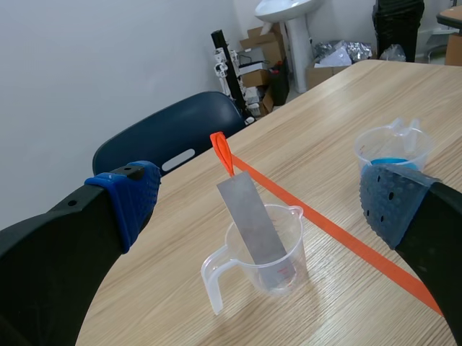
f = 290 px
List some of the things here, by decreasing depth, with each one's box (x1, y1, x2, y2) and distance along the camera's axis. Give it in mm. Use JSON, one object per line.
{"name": "cardboard box", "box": [240, 24, 286, 66], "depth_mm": 2464}
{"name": "cardboard box", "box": [241, 69, 270, 88], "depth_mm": 2350}
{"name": "cardboard box", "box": [306, 64, 349, 89], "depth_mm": 2331}
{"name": "cardboard box", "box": [249, 87, 274, 119], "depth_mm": 2315}
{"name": "white pedestal sink", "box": [255, 0, 323, 93], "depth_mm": 2127}
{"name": "clear plastic bag", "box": [380, 45, 406, 62], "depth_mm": 2052}
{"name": "dark blue chair", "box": [93, 92, 245, 175], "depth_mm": 813}
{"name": "clear plastic measuring cup", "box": [354, 118, 433, 174], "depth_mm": 411}
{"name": "orange tape strip", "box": [233, 155, 442, 315], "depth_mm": 320}
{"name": "clear plastic measuring cup", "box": [201, 205, 308, 314], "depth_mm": 314}

